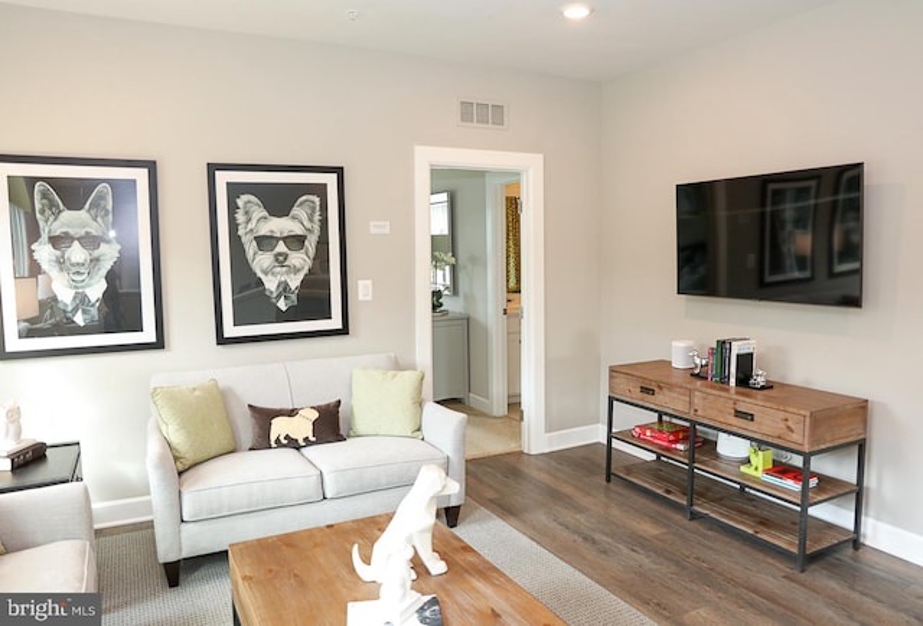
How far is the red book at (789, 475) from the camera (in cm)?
328.3
